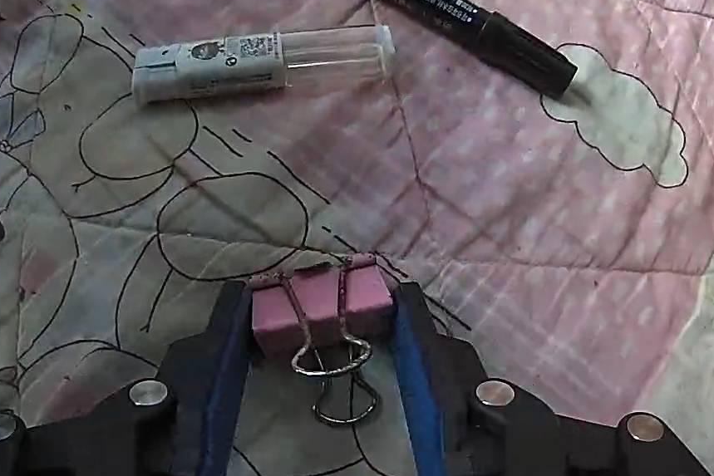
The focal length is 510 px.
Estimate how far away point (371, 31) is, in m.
0.157
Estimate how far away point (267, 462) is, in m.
0.106
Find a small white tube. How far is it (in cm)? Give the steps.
Pixel: (327, 56)
Edges: (132, 75), (393, 50)
Size in the image = √((393 − 132)² + (75 − 50)²) = 262 px
Actual size ≈ 8.0 cm
Depth = focal length × actual size ÷ size in the image = 510 × 8.0 ÷ 262 = 15.6 cm
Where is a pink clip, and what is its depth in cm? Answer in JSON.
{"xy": [368, 304], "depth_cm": 11.2}
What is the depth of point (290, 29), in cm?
16.5
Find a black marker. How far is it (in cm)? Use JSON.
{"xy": [488, 34], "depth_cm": 15.3}
